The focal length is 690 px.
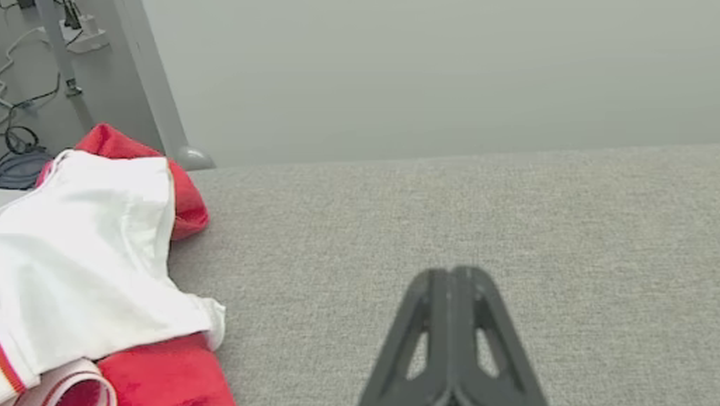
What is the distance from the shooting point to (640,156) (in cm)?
43.7

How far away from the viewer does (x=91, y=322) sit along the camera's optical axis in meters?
0.297

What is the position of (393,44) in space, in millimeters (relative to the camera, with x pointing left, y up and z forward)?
(-33, 152, 664)

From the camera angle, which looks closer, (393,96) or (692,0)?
(692,0)

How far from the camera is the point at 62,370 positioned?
0.279 metres

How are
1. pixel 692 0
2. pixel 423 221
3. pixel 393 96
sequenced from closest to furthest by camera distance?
1. pixel 423 221
2. pixel 692 0
3. pixel 393 96

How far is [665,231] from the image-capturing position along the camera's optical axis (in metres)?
0.347

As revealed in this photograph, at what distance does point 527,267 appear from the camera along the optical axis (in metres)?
0.339

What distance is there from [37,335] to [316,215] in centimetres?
17.6

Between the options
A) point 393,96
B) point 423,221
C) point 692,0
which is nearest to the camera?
point 423,221

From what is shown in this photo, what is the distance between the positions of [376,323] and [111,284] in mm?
118

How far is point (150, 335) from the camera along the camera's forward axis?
295 mm

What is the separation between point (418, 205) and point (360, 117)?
0.323 m

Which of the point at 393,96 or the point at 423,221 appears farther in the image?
the point at 393,96

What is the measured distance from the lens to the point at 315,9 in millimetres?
658

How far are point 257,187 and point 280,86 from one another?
270mm

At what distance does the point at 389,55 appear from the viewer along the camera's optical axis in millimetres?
671

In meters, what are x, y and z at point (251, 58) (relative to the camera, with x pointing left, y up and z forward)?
(0.105, 0.143, 0.699)

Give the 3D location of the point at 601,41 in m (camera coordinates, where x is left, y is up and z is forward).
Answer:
(-0.224, 0.151, 0.627)

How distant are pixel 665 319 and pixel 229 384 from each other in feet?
0.647

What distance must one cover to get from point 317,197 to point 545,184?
142mm

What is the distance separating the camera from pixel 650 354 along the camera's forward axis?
0.278 meters
